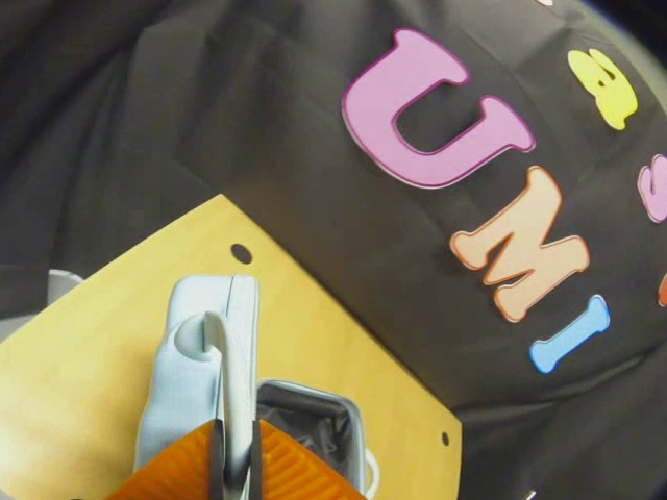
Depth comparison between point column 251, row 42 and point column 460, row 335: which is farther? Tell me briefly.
Point column 460, row 335, I'd say.
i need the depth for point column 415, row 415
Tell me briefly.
30.0 in or so.
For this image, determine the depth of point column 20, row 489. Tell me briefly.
Maybe 4.7 in.
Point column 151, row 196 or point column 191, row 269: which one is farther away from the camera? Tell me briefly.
Farther: point column 151, row 196
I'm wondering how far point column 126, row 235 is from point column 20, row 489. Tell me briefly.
Roughly 32.1 in.
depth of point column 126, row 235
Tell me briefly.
That's 31.9 in.
